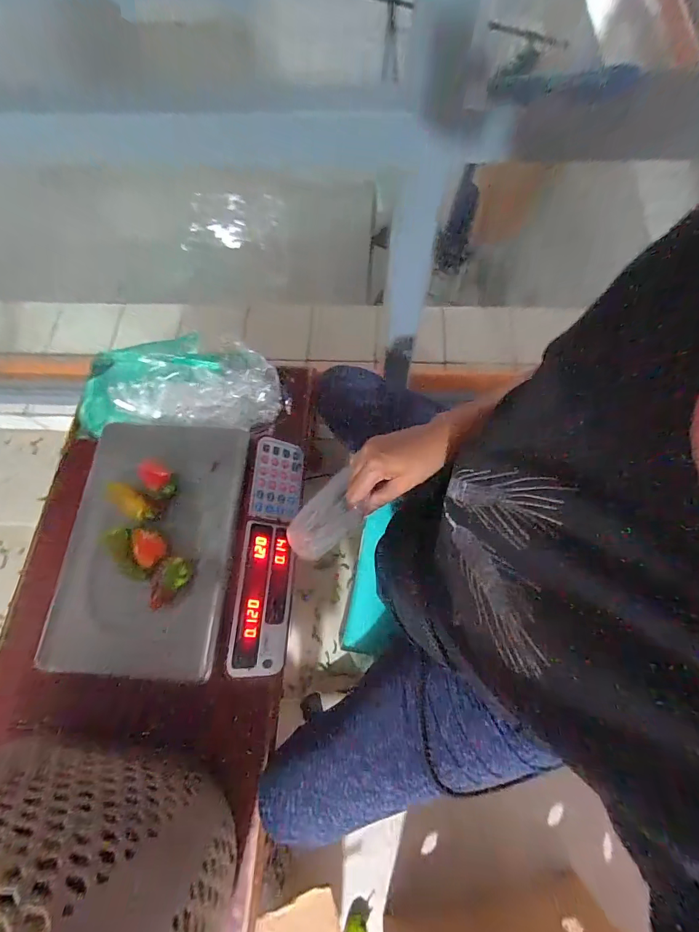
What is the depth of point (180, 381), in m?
0.592
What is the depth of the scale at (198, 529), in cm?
52.3
